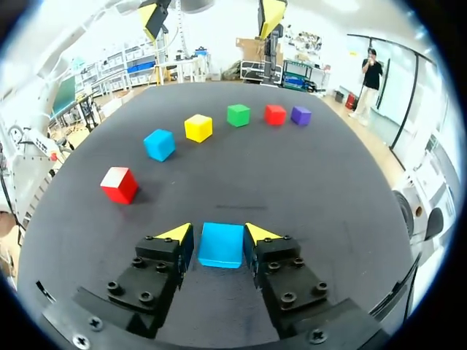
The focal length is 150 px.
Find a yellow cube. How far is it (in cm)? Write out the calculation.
Location: (198, 125)
Opposite edges: (185, 128), (212, 128)
Size in pixels = 212 - 185 = 27 px
True size: about 4.2 cm
Distance from the camera = focal length * true size / size in pixels = 150 * 4.2 / 27 = 23.3 cm
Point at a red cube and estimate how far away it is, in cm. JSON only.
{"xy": [119, 185], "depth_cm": 13.2}
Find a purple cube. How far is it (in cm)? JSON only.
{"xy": [300, 114], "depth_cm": 26.5}
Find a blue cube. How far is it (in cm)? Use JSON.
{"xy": [159, 144], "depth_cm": 18.4}
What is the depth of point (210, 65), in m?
3.366
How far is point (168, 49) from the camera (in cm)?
300.5
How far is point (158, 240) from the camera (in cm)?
7.0
